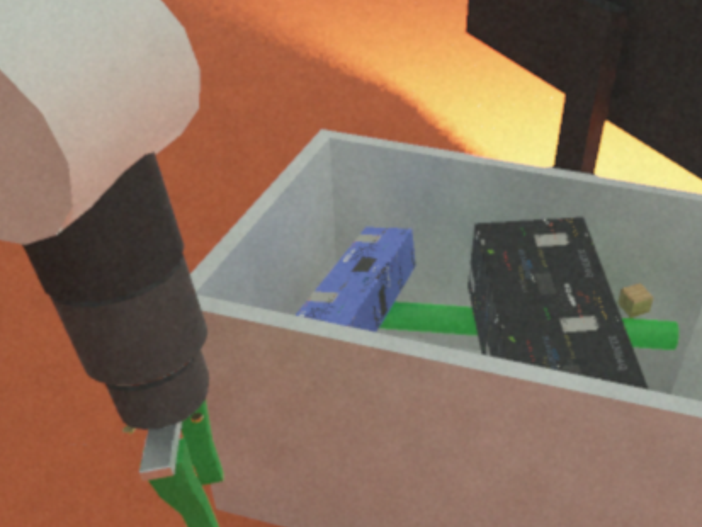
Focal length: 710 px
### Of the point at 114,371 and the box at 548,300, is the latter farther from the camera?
yes

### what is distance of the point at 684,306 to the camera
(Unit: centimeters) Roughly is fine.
62 cm

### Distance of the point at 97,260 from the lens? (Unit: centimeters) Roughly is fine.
28 cm

